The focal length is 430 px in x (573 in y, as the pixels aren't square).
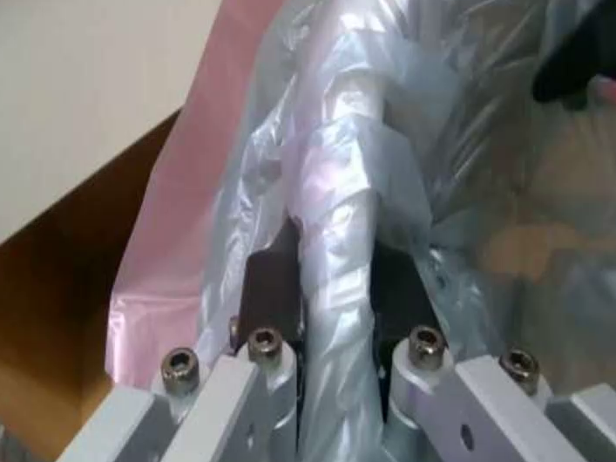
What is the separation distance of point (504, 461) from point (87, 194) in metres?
0.662

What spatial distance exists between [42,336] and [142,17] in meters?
0.332

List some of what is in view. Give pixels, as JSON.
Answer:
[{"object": "garbage bag", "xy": [340, 211]}]

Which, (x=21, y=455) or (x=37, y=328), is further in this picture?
(x=21, y=455)

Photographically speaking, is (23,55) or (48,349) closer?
(23,55)

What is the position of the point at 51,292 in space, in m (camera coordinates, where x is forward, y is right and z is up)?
(0.524, -0.327, -0.059)

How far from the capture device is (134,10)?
10.87 inches

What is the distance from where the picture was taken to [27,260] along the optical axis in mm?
498

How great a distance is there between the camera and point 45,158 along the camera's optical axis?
0.947 ft

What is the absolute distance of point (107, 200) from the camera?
63.6 cm

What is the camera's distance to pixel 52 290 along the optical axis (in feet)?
1.737

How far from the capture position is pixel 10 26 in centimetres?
24.9

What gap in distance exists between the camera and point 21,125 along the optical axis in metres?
0.274

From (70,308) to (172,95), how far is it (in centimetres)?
36.1

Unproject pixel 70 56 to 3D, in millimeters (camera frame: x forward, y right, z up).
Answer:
(270, -156, 86)

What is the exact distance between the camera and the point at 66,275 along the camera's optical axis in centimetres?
58.4

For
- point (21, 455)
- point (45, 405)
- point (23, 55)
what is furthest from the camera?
point (21, 455)
